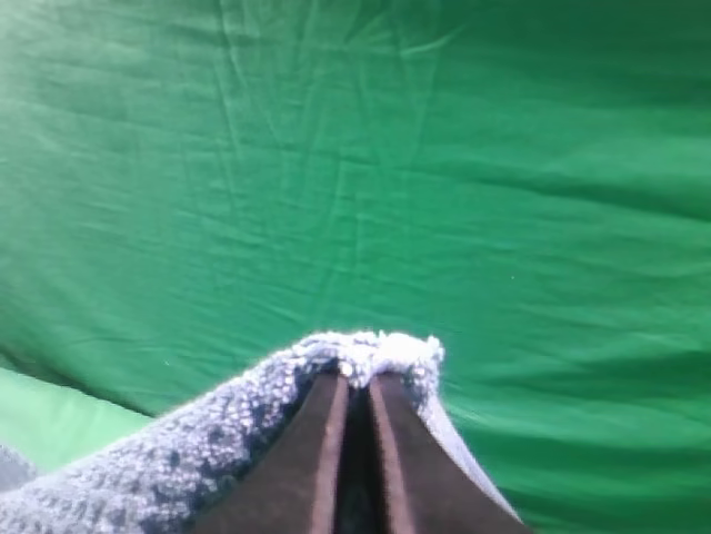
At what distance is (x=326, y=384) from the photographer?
4.21 inches

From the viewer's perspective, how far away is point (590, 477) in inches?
17.07

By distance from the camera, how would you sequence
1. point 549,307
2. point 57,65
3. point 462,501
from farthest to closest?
point 57,65
point 549,307
point 462,501

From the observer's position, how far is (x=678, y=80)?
0.887ft

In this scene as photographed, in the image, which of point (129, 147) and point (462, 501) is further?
point (129, 147)

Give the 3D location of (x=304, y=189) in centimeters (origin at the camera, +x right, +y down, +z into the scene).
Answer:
(-3.6, -4.5, 39.0)

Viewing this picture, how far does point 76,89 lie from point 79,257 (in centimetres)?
17.5

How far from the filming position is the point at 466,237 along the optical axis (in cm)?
36.1

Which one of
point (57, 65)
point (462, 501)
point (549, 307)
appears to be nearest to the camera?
point (462, 501)

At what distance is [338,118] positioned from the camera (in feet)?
1.150

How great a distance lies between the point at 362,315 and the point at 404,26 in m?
0.219

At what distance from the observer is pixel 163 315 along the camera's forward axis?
531 mm

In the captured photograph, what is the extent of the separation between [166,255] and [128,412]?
20.3cm

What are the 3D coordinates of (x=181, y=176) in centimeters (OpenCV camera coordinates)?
(-13.5, -6.0, 42.8)

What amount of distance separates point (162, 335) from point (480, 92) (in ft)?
1.298

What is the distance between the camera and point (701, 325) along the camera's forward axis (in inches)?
13.05

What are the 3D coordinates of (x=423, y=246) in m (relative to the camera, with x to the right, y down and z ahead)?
(0.047, -0.004, 0.377)

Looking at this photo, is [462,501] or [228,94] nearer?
[462,501]

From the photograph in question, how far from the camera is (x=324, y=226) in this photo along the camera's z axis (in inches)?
15.79

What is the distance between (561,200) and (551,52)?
0.278 feet

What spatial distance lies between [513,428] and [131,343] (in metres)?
0.387

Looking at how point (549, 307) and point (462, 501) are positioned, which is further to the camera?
point (549, 307)

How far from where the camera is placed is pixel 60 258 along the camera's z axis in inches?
21.18
